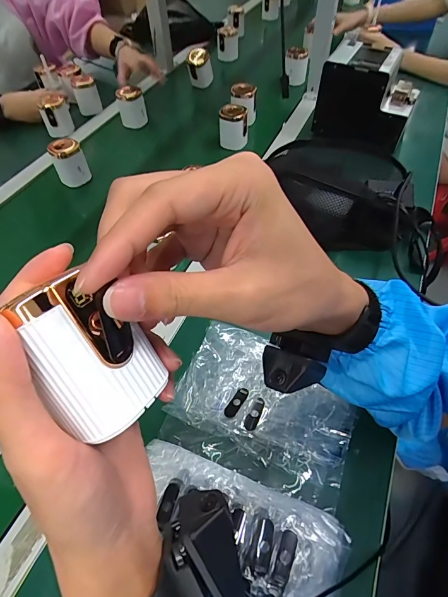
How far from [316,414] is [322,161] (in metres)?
0.489

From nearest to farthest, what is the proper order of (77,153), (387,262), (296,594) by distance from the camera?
(296,594) < (387,262) < (77,153)

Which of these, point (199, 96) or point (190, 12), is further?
point (190, 12)

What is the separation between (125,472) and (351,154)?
66.3 centimetres

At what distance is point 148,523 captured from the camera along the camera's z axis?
0.200m

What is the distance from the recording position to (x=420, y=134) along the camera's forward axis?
80.8 cm

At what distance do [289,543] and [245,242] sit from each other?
286 mm

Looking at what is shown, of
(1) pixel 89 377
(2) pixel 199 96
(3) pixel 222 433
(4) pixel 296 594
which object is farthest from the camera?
(2) pixel 199 96

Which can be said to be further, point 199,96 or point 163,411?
point 199,96

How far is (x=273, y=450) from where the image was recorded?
0.392 metres

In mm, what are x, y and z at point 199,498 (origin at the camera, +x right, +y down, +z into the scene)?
(-14, 119, 213)

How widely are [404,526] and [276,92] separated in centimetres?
88.0

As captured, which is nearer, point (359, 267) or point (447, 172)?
point (359, 267)

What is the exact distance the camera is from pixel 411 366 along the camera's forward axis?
28.8 cm

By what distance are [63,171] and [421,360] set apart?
0.701 meters

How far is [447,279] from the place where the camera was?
4.791 feet

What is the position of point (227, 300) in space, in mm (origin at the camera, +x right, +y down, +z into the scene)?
(2, 1, 162)

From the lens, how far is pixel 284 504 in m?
0.341

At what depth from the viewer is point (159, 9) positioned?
38.15 inches

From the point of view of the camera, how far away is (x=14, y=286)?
18.6 centimetres

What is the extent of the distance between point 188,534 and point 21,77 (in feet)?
3.972

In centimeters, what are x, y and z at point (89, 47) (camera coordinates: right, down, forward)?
(-37.2, -69.3, 98.9)

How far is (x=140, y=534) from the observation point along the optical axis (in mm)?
192
